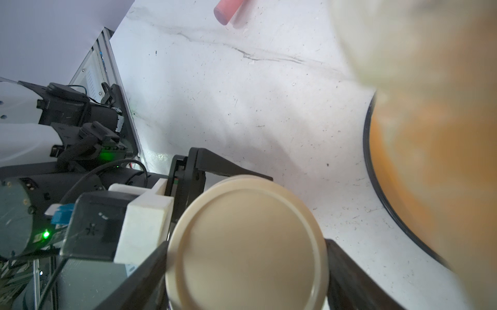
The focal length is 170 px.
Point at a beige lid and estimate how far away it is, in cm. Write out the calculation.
Position in the image: (247, 258)
Opposite edges: (169, 242), (324, 242)
Apparent size = 324 - 169 = 155 px
Real size ≈ 7.4 cm
Depth = focal length * real size / apparent size = 170 * 7.4 / 155 = 8.1 cm
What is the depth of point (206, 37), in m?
0.31
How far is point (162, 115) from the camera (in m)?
0.34
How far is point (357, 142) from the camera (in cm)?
18.9
